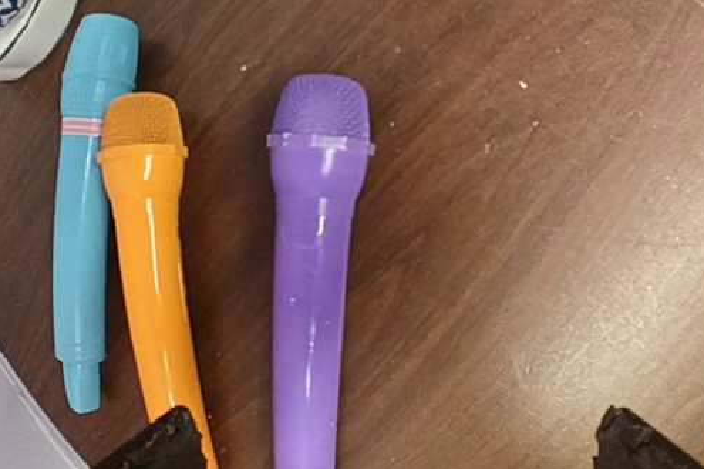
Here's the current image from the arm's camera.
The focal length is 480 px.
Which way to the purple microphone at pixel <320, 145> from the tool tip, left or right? Left
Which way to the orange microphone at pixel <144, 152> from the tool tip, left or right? Left
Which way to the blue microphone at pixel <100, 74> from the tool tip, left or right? Left
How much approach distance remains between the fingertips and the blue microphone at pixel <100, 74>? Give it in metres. 0.17 m
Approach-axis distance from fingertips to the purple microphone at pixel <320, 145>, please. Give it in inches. 5 in
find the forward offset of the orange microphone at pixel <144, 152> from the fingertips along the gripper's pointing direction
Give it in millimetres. 135 mm
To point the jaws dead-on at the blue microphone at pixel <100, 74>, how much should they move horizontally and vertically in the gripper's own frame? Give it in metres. 0.16 m to the left, then 0.06 m up
